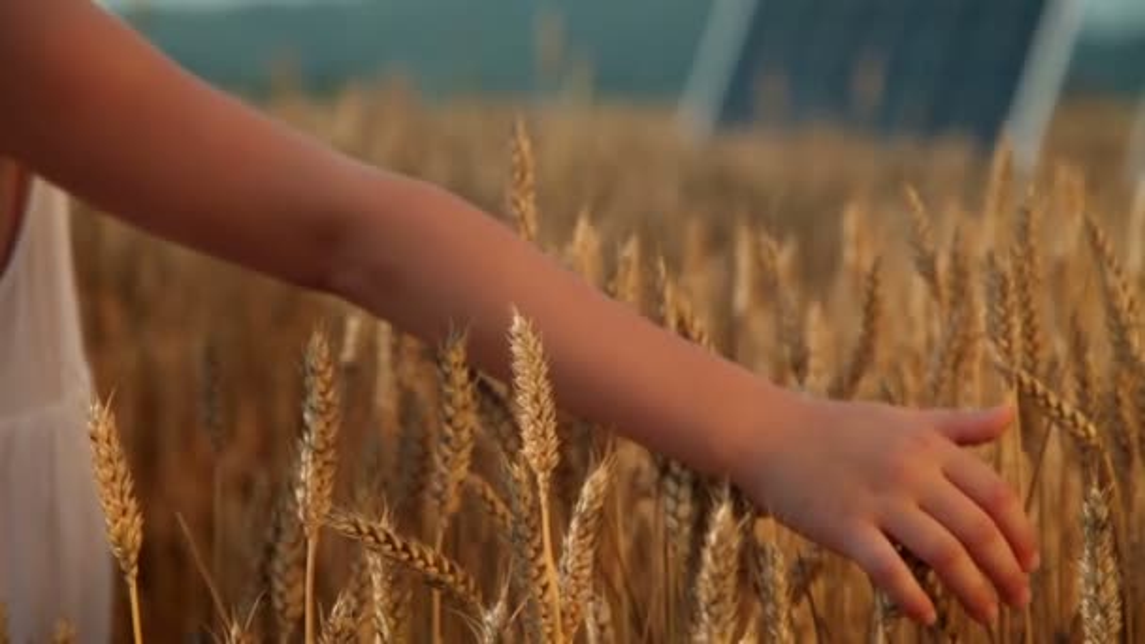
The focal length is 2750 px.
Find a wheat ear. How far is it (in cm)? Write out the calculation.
Position in the image: (582, 547)
Endpoints: (565, 635), (609, 452)
Span in pixels = √((609 - 565)² + (635 - 452)²) = 188 px
True span ≈ 8.0 cm
Distance = focal length × true span / span in pixels = 2750 × 8.0 / 188 = 117.0 cm
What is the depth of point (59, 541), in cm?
169.7
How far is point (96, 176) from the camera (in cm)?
140.4
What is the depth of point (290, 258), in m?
1.44
